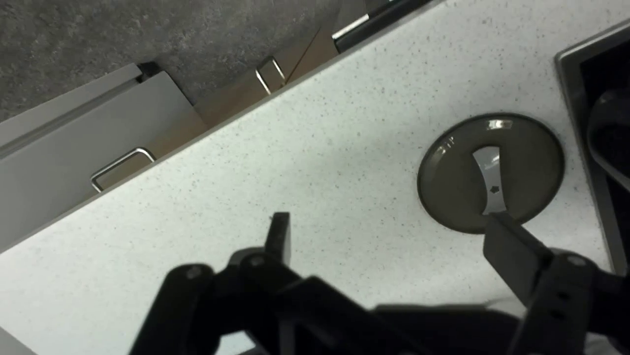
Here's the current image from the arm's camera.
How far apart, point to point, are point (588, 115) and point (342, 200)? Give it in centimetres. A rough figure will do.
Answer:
20
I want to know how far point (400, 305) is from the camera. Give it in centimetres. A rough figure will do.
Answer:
39
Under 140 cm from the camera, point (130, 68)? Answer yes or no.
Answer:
Yes.
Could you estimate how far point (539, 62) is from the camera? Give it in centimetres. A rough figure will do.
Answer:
25
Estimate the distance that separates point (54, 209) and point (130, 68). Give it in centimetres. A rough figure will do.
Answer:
56
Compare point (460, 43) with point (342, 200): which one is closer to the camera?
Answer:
point (460, 43)
